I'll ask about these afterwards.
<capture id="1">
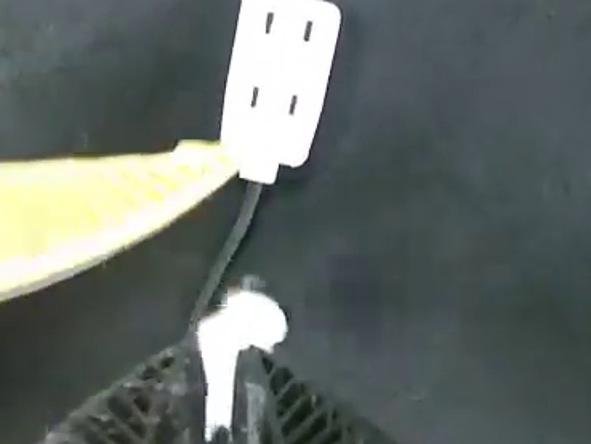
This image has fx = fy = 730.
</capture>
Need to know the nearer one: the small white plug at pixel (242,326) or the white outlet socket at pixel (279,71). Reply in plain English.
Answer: The small white plug is closer.
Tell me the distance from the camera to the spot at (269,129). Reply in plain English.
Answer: That's 0.229 m.
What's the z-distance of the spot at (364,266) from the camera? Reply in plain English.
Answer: The camera is 0.254 m from the spot at (364,266).
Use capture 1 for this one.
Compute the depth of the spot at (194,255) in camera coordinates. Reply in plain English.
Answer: The depth is 0.250 m.
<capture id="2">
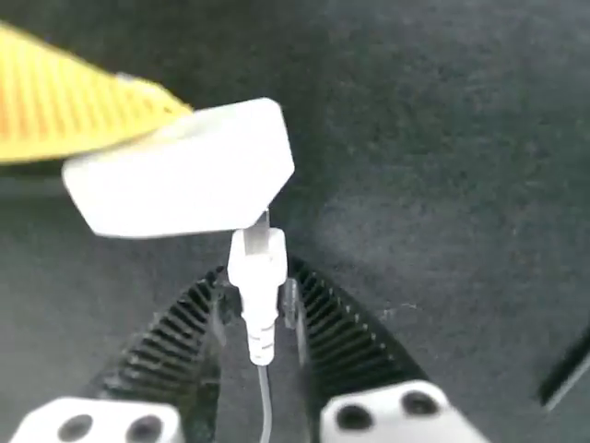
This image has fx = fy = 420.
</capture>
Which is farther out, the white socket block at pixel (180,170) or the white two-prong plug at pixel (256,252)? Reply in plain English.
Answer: It would be the white two-prong plug.
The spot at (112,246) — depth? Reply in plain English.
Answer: Close to 0.143 m.
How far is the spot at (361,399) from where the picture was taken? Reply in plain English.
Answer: I'd estimate 0.078 m.
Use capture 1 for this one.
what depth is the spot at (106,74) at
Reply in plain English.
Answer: It's about 0.239 m away.
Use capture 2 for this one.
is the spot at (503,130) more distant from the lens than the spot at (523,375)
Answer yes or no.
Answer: no
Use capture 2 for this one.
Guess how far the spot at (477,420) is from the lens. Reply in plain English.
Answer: The spot at (477,420) sits about 0.159 m away.
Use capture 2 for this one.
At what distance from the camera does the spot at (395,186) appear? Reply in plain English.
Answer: 0.117 m from the camera.
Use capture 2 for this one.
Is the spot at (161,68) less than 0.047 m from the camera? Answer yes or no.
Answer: no
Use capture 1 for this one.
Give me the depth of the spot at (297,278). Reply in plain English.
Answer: I'd estimate 0.253 m.
